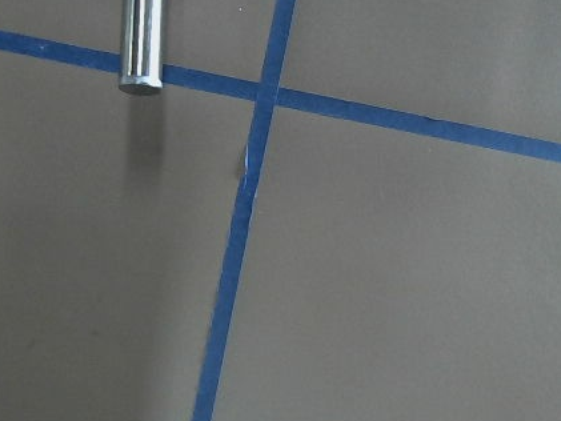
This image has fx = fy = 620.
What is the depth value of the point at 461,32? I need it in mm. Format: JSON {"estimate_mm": 324}
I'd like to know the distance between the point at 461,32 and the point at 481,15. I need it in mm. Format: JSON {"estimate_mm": 15}
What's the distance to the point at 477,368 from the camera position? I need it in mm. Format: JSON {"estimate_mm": 331}
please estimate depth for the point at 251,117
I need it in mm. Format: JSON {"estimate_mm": 320}
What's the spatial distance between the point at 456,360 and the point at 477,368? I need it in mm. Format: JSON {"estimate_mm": 12}
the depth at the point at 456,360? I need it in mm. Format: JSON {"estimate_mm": 330}
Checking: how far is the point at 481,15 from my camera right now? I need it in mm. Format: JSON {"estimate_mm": 325}
